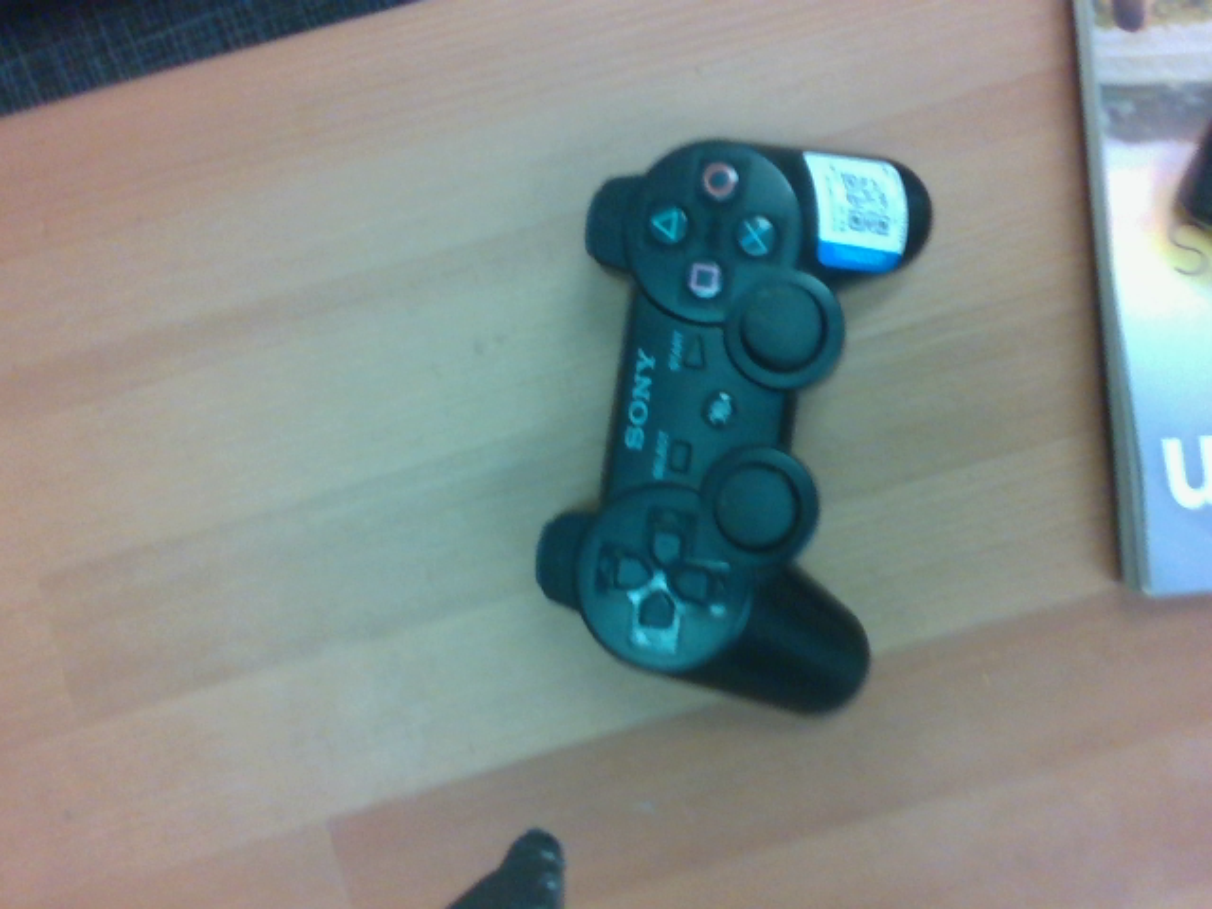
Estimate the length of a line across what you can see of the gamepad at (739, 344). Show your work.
Real size ≈ 13.6 cm
Edge pixels: (692, 680), (767, 148)
Size in the image = sqrt((767 - 692)^2 + (680 - 148)^2) = 537 px
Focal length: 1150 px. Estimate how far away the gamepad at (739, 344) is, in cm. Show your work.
Depth = focal length * real size / size in the image = 1150 * 13.6 / 537 = 29.1 cm
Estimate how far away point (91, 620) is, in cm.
32.7
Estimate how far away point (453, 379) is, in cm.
33.0
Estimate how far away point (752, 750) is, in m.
0.329
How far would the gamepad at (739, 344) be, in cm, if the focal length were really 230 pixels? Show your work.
Depth = focal length * real size / size in the image = 230 * 13.6 / 537 = 5.8 cm
